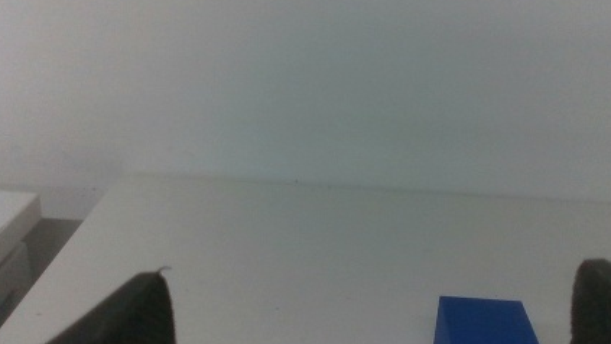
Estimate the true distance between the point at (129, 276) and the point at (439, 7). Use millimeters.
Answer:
Approximately 343 millimeters.
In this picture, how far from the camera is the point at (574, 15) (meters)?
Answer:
The depth is 0.566 meters.
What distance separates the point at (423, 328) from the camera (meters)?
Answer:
Depth: 0.452 meters.
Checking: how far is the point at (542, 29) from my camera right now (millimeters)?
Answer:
That's 574 millimeters.
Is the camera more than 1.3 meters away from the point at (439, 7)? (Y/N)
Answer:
N
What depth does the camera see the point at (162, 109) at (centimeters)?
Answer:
Around 63.5 centimeters.
